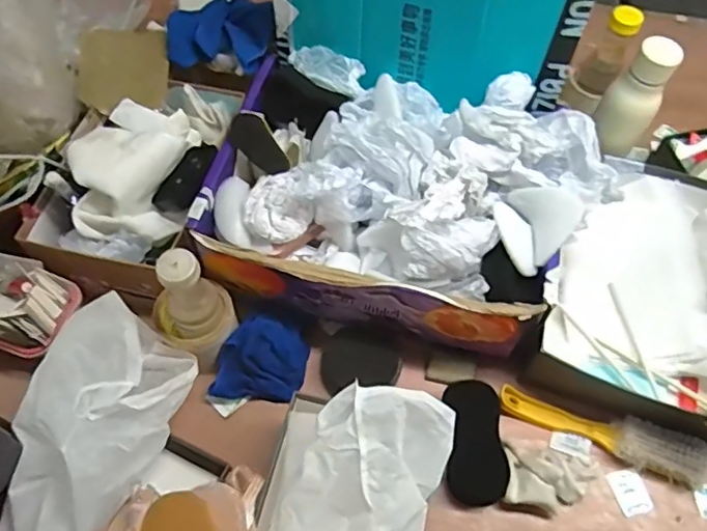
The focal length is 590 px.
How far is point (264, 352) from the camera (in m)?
0.660
